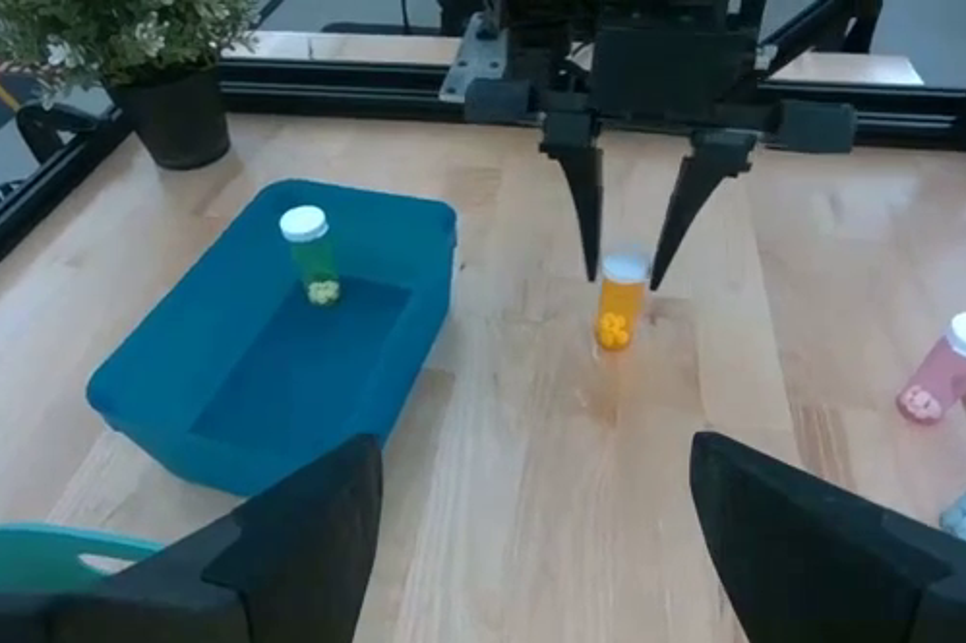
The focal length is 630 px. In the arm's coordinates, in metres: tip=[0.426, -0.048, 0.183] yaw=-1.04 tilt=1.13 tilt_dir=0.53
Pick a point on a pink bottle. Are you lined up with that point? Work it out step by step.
Pink bottle: pixel (943, 368)
Where the gripper would land if it went straight down: below the picture
Gap right in the picture ≈ 0.217 m
Gap up in the picture ≈ 0.147 m
Picture right, in the arm's axes = (cos(yaw), sin(yaw)) = (cos(-1.04), sin(-1.04)) = (0.506, -0.862)
Picture up, in the arm's axes = (-sin(yaw), cos(yaw)) = (0.862, 0.506)
Move = gap right × picture right + gap up × picture up = 0.217 × (0.506, -0.862) + 0.147 × (0.862, 0.506) = (0.237, -0.113) m
Goal = tip + move = (0.426, -0.048) + (0.237, -0.113) = (0.663, -0.161) m
Distance to move = √(0.237² + (-0.113)²) = 0.263 m
Lined up (within 0.02 m)? 0.263 ≥ 0.02, so no
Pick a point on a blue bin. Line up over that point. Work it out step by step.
Blue bin: pixel (227, 388)
Where the gripper would land if it went straight down: below the picture
Gap right in the picture ≈ -0.160 m
Gap up in the picture ≈ 0.178 m
Picture right, in the arm's axes = (cos(yaw), sin(yaw)) = (cos(-1.04), sin(-1.04)) = (0.506, -0.862)
Picture up, in the arm's axes = (-sin(yaw), cos(yaw)) = (0.862, 0.506)
Move = gap right × picture right + gap up × picture up = -0.160 × (0.506, -0.862) + 0.178 × (0.862, 0.506) = (0.072, 0.228) m
Goal = tip + move = (0.426, -0.048) + (0.072, 0.228) = (0.498, 0.180) m
Distance to move = √(0.072² + 0.228²) = 0.239 m
Already lined up (within 0.02 m)? 0.239 ≥ 0.02, so no
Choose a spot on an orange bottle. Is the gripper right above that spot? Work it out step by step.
Orange bottle: pixel (622, 308)
Where the gripper would land if it went straight down: below the picture
Gap right in the picture ≈ 0.067 m
Gap up in the picture ≈ 0.201 m
Picture right, in the arm's axes = (cos(yaw), sin(yaw)) = (cos(-1.04), sin(-1.04)) = (0.506, -0.862)
Picture up, in the arm's axes = (-sin(yaw), cos(yaw)) = (0.862, 0.506)
Move = gap right × picture right + gap up × picture up = 0.067 × (0.506, -0.862) + 0.201 × (0.862, 0.506) = (0.207, 0.044) m
Goal = tip + move = (0.426, -0.048) + (0.207, 0.044) = (0.633, -0.004) m
Distance to move = √(0.207² + 0.044²) = 0.212 m
Lined up (within 0.02 m)? 0.212 ≥ 0.02, so no
